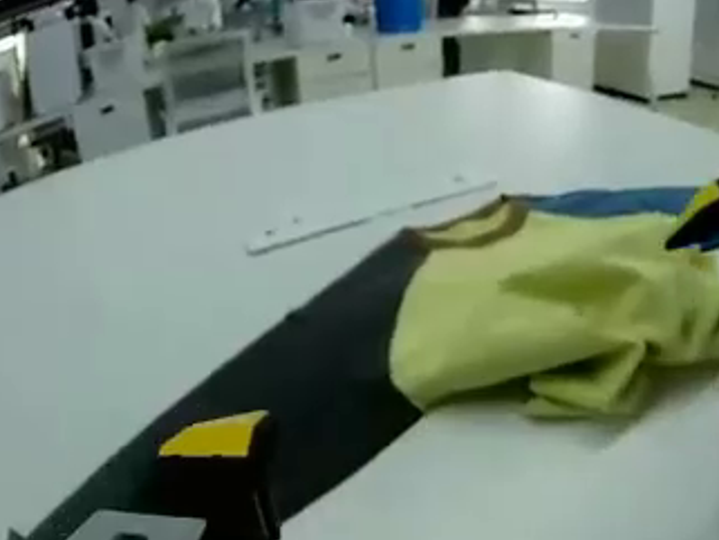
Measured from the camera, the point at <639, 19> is 131 in away.
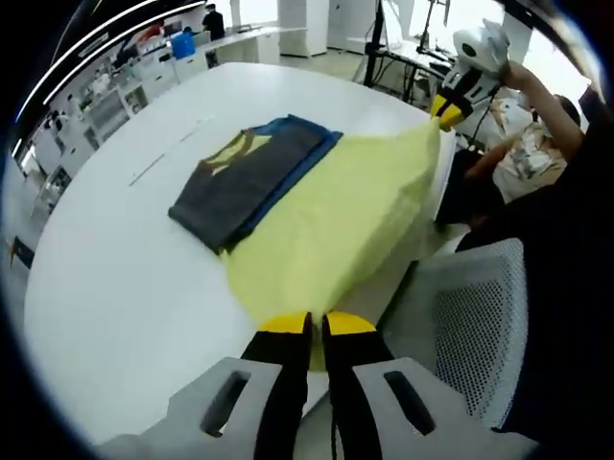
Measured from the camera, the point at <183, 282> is 10 in away.
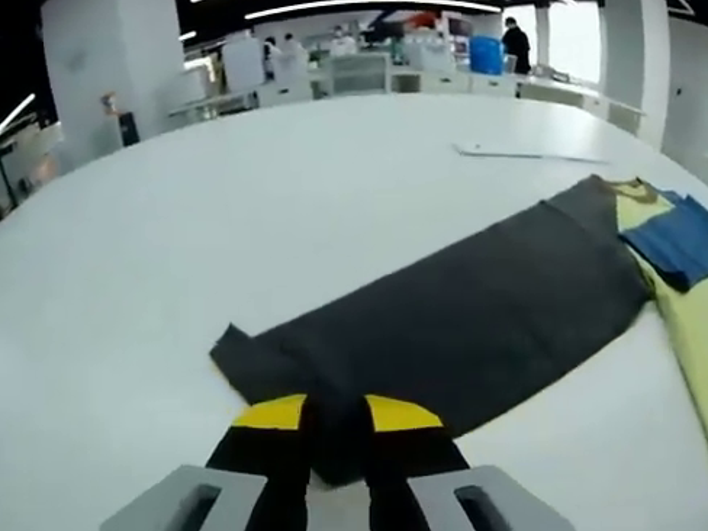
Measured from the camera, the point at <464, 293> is 7 in away.
